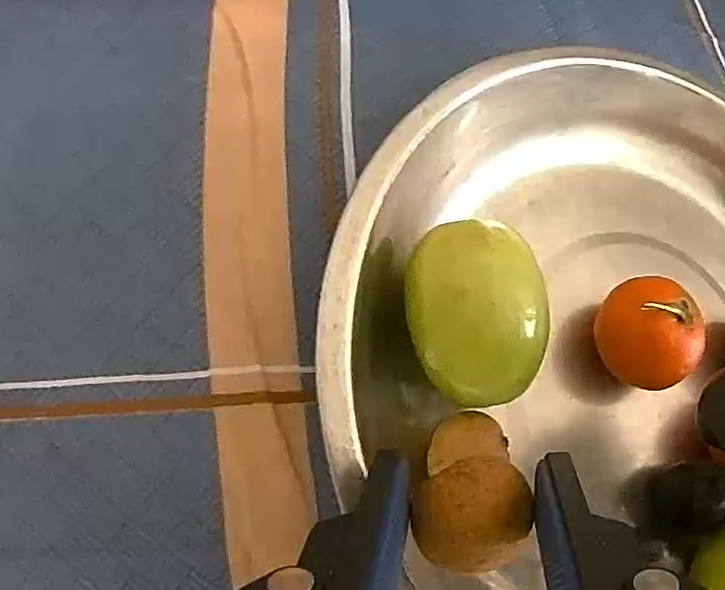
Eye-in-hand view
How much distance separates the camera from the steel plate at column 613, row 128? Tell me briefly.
About 8.1 inches from the camera.
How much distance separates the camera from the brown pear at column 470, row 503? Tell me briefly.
About 4.3 inches from the camera.
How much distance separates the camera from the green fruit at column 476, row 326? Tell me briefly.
About 5.9 inches from the camera.
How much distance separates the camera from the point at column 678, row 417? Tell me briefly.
About 7.4 inches from the camera.
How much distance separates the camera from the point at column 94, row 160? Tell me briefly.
About 6.8 inches from the camera.
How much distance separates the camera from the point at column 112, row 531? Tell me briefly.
About 5.7 inches from the camera.
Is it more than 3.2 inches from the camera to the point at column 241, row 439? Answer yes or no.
yes
